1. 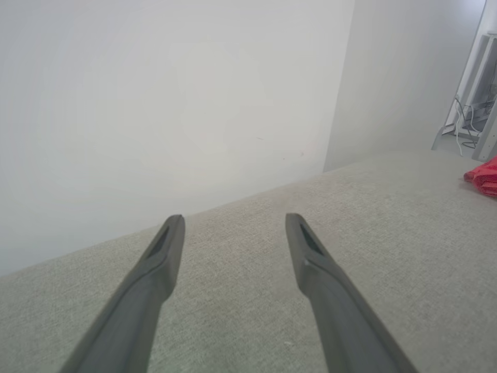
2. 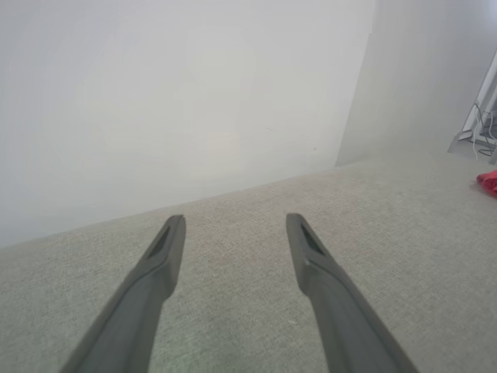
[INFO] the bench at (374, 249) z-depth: 23.2 cm
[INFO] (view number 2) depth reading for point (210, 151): 49.7 cm
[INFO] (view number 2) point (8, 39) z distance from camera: 26.5 cm
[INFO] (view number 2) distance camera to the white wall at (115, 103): 36.8 cm
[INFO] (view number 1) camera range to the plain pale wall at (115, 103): 36.4 cm
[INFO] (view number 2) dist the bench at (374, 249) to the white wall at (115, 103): 38.9 cm
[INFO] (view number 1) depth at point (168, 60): 38.1 cm
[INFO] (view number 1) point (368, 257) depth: 23.3 cm
